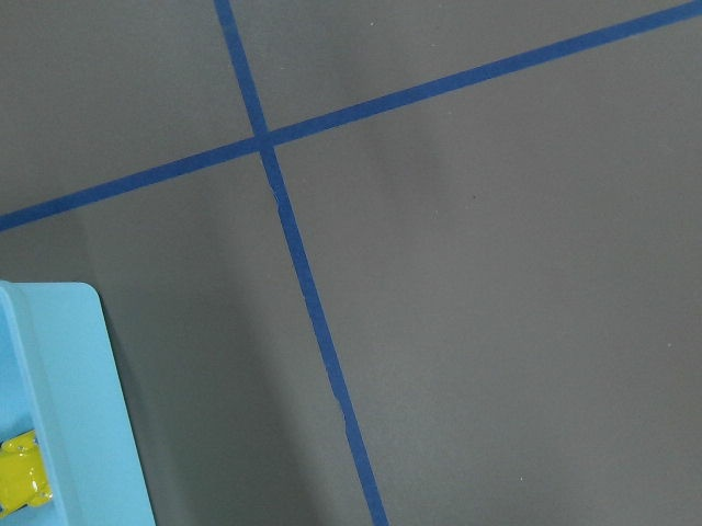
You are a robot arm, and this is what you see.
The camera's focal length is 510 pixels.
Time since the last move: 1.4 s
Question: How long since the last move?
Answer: It has been 1.4 s since the last move.

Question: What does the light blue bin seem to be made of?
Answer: It seems to be made of plastic.

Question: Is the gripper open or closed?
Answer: The gripper isn't visible in this photo, so I can't tell.

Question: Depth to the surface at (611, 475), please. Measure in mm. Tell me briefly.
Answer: 356 mm or so.

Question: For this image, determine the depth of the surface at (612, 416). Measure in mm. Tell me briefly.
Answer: It's 355 mm away.

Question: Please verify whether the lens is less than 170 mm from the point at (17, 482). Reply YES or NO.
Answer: NO

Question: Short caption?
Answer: Grey surface with crossing blue lines

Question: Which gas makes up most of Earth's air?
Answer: Nitrogen

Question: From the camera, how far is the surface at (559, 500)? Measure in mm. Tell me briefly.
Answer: Somewhere near 356 mm.

